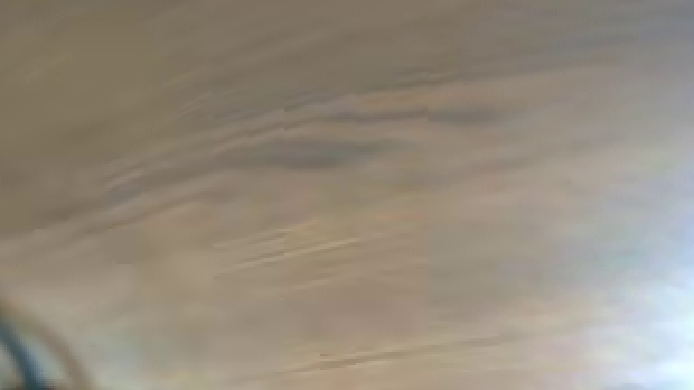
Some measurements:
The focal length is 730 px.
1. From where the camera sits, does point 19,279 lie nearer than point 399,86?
No.
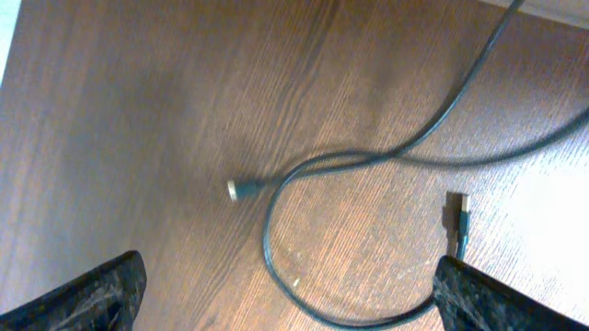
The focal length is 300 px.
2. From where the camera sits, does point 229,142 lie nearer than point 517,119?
No.
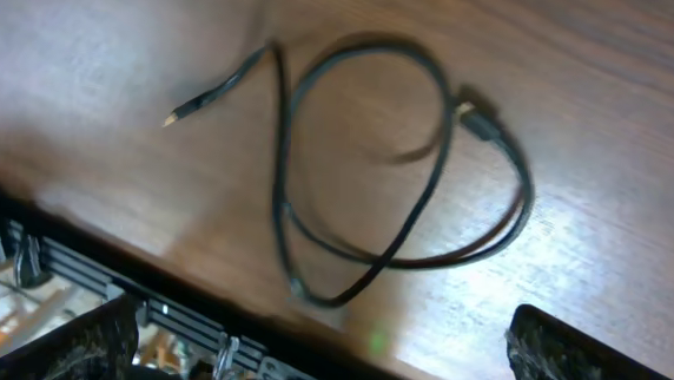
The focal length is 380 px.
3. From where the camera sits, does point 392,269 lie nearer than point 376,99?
No.
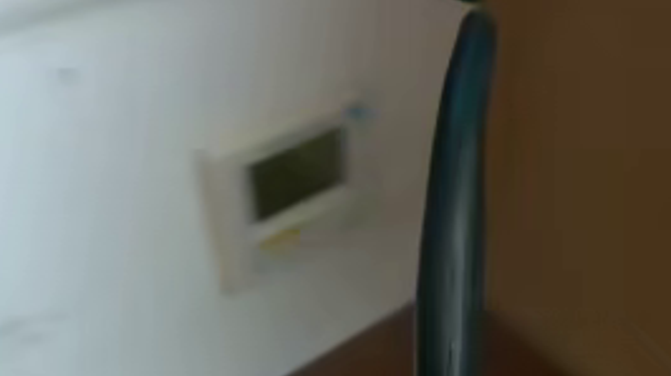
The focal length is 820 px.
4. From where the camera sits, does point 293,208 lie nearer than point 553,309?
Yes.
